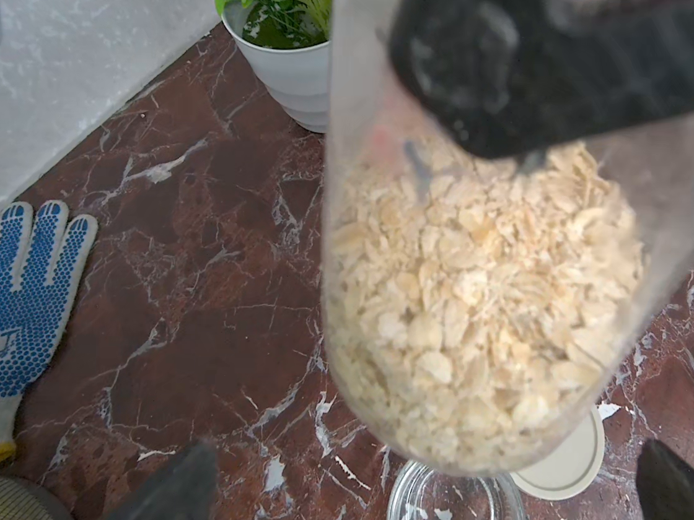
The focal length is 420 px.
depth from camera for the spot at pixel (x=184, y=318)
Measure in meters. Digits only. 0.391
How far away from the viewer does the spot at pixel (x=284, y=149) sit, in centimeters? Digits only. 44.2
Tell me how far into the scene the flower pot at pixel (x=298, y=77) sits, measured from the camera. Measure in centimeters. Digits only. 35.2
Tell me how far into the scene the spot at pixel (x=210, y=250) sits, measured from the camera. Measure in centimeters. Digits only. 41.2
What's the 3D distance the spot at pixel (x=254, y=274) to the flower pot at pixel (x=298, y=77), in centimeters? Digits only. 16.4
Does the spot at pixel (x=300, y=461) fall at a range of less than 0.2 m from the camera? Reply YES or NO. NO
